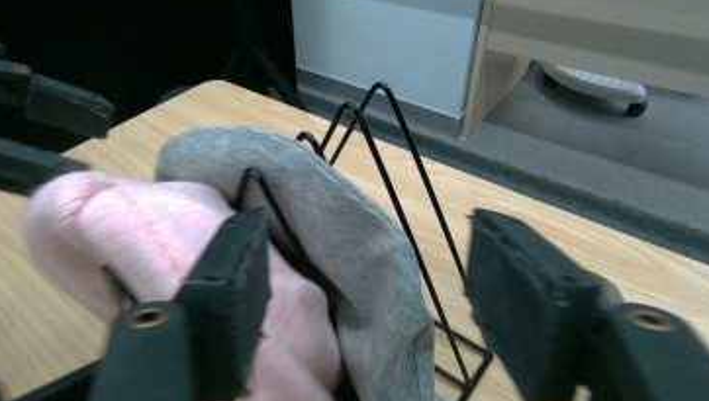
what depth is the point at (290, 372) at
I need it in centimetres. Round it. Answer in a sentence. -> The estimated depth of the point at (290, 372) from the camera is 14 cm.
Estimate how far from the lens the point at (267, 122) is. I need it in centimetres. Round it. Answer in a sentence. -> The camera is separated from the point at (267, 122) by 53 cm.
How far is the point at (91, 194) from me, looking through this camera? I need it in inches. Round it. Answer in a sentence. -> From the viewpoint of this photo, the point at (91, 194) is 5 in away.
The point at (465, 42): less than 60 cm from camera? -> No.
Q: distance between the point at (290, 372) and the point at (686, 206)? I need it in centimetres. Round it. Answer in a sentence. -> Measured point to point, the point at (290, 372) and the point at (686, 206) are 146 cm apart.
